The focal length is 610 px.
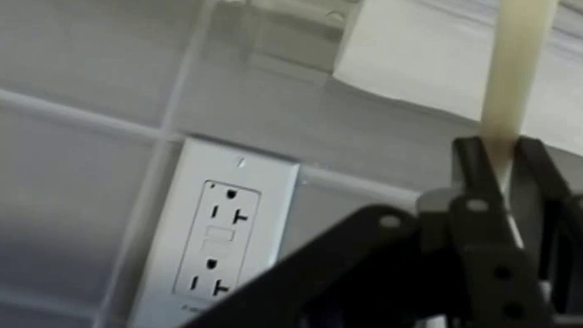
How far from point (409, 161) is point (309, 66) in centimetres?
9.1

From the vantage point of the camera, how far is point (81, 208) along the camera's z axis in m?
0.374

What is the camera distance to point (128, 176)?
0.380 m

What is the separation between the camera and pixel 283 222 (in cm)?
37.7

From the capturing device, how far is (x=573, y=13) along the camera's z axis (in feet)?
0.994

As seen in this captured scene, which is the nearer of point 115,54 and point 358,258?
point 358,258

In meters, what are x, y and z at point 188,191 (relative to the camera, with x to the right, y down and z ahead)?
(-0.059, 0.015, 0.376)

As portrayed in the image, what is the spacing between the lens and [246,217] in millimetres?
374

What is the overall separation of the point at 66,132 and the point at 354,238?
0.305 m

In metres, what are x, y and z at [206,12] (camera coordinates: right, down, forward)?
(-0.055, -0.099, 0.406)

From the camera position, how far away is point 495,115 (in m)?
0.151

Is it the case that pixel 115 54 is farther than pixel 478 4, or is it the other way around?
pixel 115 54

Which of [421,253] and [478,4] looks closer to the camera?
[421,253]

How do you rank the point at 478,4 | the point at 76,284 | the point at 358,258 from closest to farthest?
the point at 358,258
the point at 478,4
the point at 76,284

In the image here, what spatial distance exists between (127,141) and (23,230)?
0.072 meters

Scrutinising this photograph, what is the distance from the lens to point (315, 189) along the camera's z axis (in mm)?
387

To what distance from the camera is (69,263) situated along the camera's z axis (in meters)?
0.367

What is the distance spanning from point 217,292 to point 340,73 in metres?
0.142

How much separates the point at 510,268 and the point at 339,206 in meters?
0.291

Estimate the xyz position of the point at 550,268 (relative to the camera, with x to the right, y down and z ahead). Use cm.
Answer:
(5.7, 2.3, 13.0)

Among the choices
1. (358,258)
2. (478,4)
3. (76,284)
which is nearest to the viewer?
(358,258)

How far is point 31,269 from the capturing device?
1.200 ft

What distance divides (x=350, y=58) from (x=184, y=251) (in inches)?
5.71
